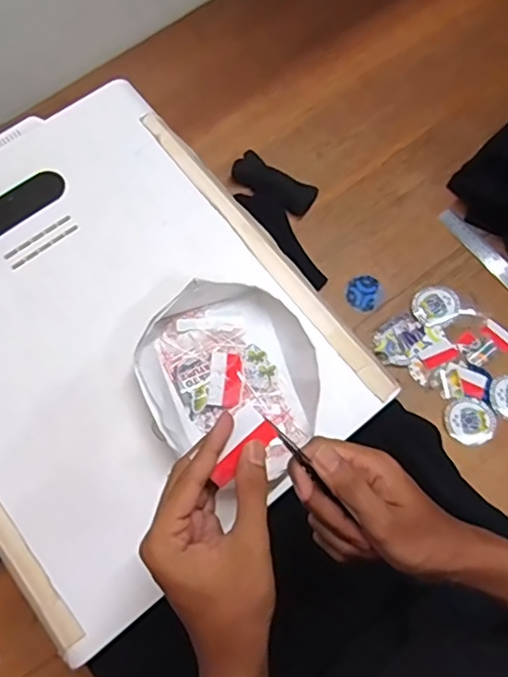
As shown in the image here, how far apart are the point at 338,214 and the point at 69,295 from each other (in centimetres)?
40.9

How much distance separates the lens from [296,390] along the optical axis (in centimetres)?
58.2

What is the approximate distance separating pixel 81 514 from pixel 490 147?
0.67 m

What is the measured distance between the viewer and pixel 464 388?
77.0cm

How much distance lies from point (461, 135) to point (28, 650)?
913 mm

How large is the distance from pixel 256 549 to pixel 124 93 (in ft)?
1.83

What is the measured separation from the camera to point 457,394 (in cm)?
75.8

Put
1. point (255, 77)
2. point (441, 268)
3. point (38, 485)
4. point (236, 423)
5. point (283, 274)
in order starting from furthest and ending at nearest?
point (255, 77) > point (441, 268) > point (283, 274) > point (38, 485) > point (236, 423)

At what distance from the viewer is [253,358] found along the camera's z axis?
582 millimetres

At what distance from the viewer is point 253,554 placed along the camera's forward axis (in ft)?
1.18

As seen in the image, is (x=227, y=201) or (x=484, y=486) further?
(x=484, y=486)

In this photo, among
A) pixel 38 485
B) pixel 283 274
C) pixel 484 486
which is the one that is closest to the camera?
pixel 38 485

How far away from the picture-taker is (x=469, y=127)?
2.924ft

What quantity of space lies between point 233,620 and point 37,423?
1.032 feet

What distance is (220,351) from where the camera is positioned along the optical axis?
587 mm

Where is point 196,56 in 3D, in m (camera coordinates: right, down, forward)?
(-0.093, -0.459, 0.921)

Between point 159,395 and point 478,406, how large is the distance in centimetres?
43.8

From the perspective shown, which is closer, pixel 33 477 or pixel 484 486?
pixel 33 477

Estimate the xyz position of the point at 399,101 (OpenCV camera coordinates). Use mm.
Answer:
(231, -375, 900)

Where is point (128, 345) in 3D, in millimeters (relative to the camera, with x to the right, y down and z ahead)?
(-130, 7, 597)

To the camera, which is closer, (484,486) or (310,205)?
(484,486)

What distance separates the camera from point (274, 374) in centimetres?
58.3

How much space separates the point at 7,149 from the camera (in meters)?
0.66
